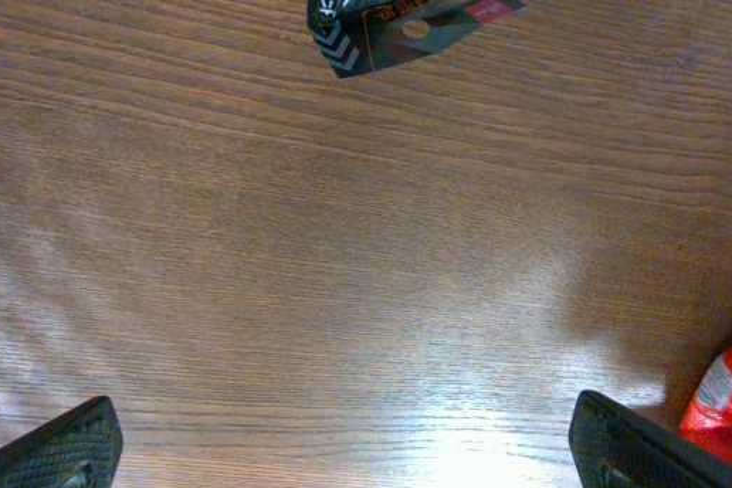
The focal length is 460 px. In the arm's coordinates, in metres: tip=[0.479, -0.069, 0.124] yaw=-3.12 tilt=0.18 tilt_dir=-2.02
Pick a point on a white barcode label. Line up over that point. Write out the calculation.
White barcode label: at (718, 389)
Where the gripper would land: (325, 245)
Gap right in the image ~ 0.209 m
Gap up in the image ~ -0.078 m
Image right, in the arm's axes = (cos(yaw), sin(yaw)) = (cos(-3.12), sin(-3.12)) = (-1.000, -0.022)
Image up, in the arm's axes = (-sin(yaw), cos(yaw)) = (0.022, -1.000)
Move = gap right * image right + gap up * image up = 0.209 * (-1.000, -0.022) + (-0.078) * (0.022, -1.000) = (-0.211, 0.073) m
New position = tip + move = (0.479, -0.069) + (-0.211, 0.073) = (0.268, 0.004) m
Distance to move = sqrt((-0.211)**2 + 0.073**2) = 0.223 m
Already lined up (within 0.02 m)? 0.223 >= 0.02, so no
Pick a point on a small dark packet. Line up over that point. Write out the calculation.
Small dark packet: at (365, 43)
Where the gripper would land: (325, 245)
Gap right in the image ~ 0.015 m
Gap up in the image ~ 0.086 m
Image right, in the arm's axes = (cos(yaw), sin(yaw)) = (cos(-3.12), sin(-3.12)) = (-1.000, -0.022)
Image up, in the arm's axes = (-sin(yaw), cos(yaw)) = (0.022, -1.000)
Move = gap right * image right + gap up * image up = 0.015 * (-1.000, -0.022) + 0.086 * (0.022, -1.000) = (-0.013, -0.086) m
New position = tip + move = (0.479, -0.069) + (-0.013, -0.086) = (0.466, -0.155) m
Distance to move = sqrt((-0.013)**2 + (-0.086)**2) = 0.087 m
Already lined up (within 0.02 m)? 0.087 >= 0.02, so no
